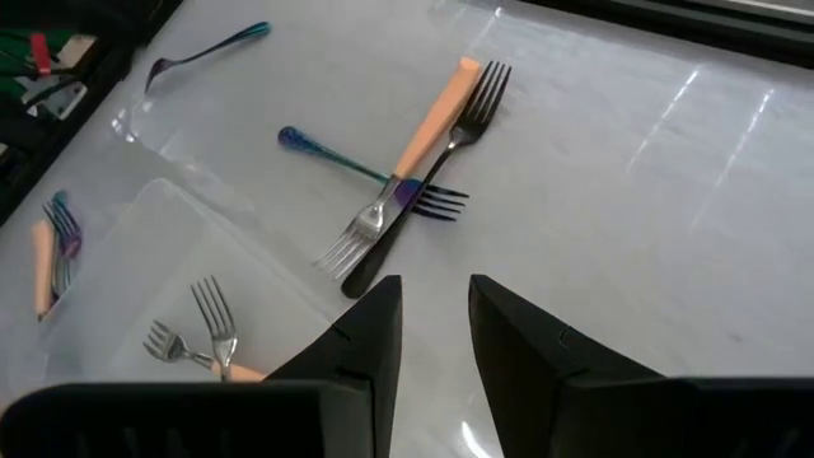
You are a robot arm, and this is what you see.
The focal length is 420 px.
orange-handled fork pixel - 426,134
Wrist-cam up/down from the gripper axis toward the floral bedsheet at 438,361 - no floral bedsheet in this image
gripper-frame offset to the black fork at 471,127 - right: 4 cm, up: 2 cm and forward: 23 cm
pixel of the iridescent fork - 333,152
